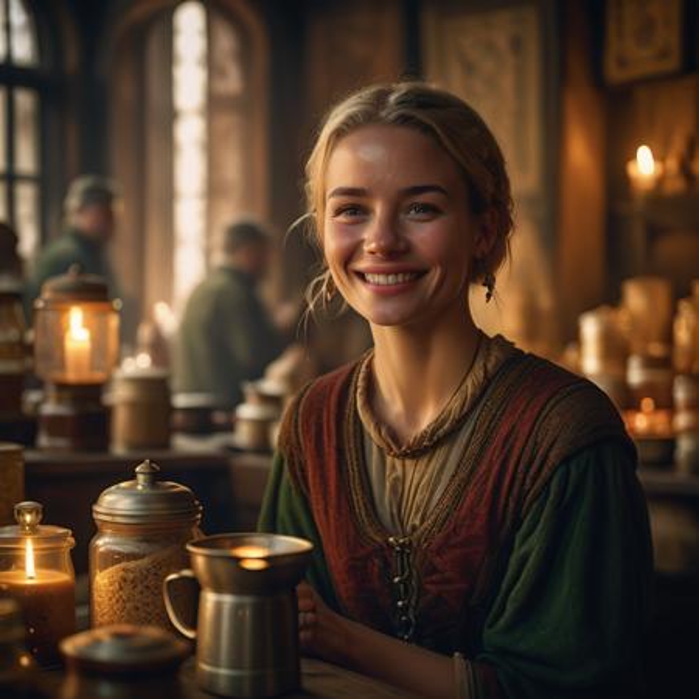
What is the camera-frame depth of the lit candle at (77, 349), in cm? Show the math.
Edges: (77, 305), (77, 383)
Physical size across the line of sight ≈ 18.8 cm
Apparent size = 383 − 305 = 78 px
Focal length ≈ 1320 px
Distance from the camera = focal length × physical size ÷ apparent size = 1320 × 18.8 ÷ 78 = 318.2 cm
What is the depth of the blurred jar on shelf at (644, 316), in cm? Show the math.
Edges: (648, 276), (648, 354)
Physical size across the line of sight ≈ 36.0 cm
Apparent size = 354 − 276 = 78 px
Distance from the camera = focal length × physical size ÷ apparent size = 1320 × 36.0 ÷ 78 = 609.2 cm
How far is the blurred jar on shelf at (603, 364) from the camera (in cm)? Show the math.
Edges: (614, 310), (618, 408)
Physical size across the line of sight ≈ 35.3 cm
Apparent size = √((618 − 614)² + (408 − 310)²) = 98 px
Distance from the camera = focal length × physical size ÷ apparent size = 1320 × 35.3 ÷ 98 = 475.5 cm
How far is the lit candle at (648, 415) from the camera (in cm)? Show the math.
Edges: (623, 417), (672, 417)
Physical size across the line of sight ≈ 15.3 cm
Apparent size = 672 − 623 = 49 px
Distance from the camera = focal length × physical size ÷ apparent size = 1320 × 15.3 ÷ 49 = 412.2 cm
